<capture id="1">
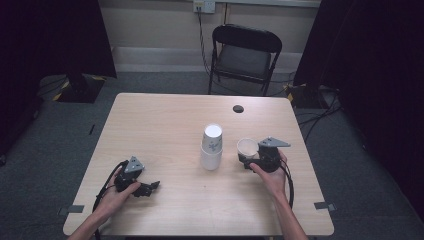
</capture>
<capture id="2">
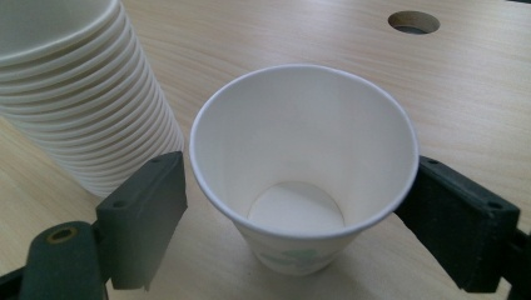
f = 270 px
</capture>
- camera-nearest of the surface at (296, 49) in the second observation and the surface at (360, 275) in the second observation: surface at (360, 275) in the second observation
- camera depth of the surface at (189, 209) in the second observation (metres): 0.163
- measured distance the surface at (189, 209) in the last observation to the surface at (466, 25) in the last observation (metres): 0.310
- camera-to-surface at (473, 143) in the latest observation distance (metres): 0.179
